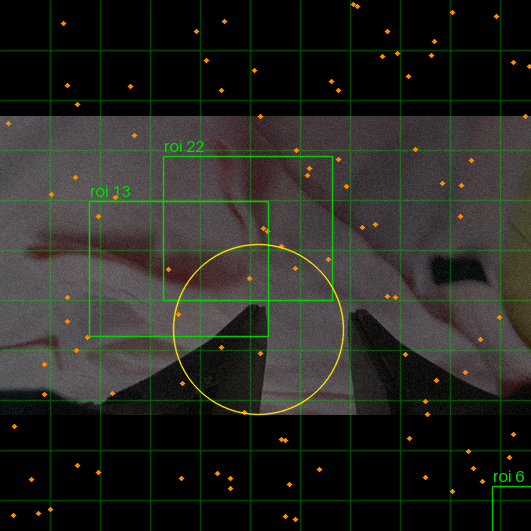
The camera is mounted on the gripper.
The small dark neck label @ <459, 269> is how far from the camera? 16.0 centimetres
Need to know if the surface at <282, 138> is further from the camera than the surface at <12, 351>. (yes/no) No
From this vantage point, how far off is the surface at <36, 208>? 18.5 centimetres
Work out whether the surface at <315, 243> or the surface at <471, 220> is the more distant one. The surface at <315, 243>
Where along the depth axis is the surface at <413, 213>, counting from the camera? 14.8 centimetres
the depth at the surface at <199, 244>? 18.0 centimetres
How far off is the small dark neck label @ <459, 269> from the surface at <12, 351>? 25.2 centimetres
